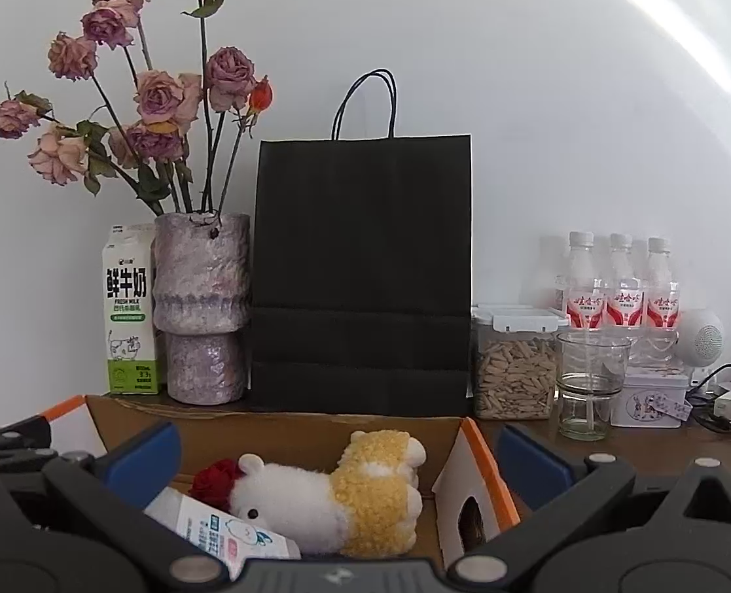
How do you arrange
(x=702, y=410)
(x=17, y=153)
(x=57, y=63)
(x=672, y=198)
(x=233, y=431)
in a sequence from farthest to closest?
(x=17, y=153) → (x=672, y=198) → (x=702, y=410) → (x=57, y=63) → (x=233, y=431)

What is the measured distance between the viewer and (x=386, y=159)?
554mm

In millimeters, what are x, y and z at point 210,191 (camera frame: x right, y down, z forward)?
(-185, -128, 556)

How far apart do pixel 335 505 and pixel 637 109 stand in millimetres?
672

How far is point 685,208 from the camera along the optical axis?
60.8 cm

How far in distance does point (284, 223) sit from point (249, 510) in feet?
1.204

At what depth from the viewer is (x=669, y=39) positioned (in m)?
0.583

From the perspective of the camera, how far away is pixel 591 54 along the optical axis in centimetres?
60.2

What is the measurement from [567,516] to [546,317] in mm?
504

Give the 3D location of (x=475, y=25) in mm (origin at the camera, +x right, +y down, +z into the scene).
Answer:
(163, -392, 615)

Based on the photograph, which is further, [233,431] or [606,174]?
[606,174]

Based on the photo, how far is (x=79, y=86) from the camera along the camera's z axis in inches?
26.97

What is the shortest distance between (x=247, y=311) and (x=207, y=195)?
0.514 feet

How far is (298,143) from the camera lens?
57.0cm

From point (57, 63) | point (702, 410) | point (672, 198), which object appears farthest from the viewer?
point (672, 198)

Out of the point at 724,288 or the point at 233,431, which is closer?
the point at 233,431

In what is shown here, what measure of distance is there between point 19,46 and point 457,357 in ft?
3.224

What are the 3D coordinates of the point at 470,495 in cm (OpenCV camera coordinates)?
(6.8, 12.5, 28.5)

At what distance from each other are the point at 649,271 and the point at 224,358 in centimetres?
58.9

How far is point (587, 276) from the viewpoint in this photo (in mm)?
599

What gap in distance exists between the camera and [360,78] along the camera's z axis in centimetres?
61.5

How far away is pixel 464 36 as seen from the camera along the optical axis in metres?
0.618
